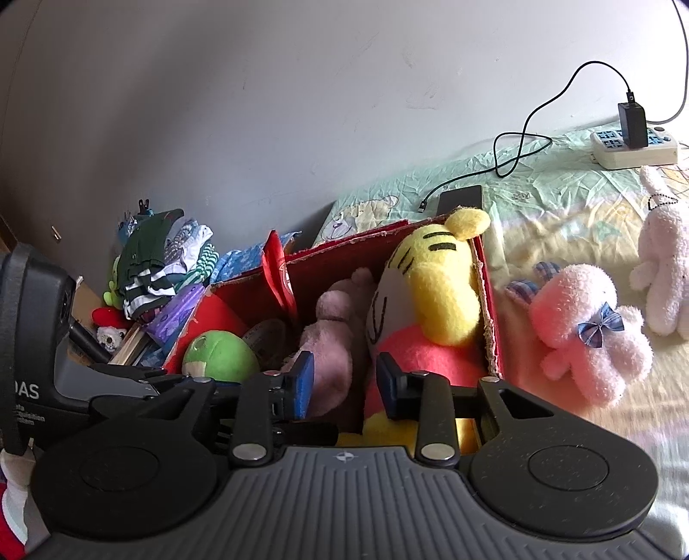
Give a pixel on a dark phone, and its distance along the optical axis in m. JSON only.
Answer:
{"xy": [461, 198], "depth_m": 0.470}

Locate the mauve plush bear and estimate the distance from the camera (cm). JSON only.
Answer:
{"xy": [334, 345], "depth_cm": 19.6}

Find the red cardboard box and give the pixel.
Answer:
(489, 310)

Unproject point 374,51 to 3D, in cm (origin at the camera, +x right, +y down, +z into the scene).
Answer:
(5.2, -42.6, 49.2)

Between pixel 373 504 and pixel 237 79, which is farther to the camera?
pixel 237 79

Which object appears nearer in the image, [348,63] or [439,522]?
[439,522]

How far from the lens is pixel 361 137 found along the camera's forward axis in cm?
62.5

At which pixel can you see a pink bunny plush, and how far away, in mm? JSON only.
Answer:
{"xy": [590, 332], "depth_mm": 189}

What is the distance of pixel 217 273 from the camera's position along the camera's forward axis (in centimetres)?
77.5

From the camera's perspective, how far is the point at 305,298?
12.57 inches

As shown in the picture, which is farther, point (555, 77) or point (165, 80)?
point (165, 80)

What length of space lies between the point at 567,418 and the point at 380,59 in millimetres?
629

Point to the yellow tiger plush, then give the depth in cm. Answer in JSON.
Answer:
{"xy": [435, 293], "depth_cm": 15.7}

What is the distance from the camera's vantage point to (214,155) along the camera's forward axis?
72.0cm

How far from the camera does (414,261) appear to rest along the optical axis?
0.615 ft

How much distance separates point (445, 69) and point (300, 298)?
499 mm

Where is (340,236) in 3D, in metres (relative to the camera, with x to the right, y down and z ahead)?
(-0.011, -0.077, 0.583)

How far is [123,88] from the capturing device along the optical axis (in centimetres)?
60.4

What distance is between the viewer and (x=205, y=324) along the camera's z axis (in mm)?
332

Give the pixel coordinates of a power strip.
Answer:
(633, 154)

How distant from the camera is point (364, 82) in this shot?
0.540 m

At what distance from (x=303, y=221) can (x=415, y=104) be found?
404 millimetres

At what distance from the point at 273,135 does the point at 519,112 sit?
0.526 m
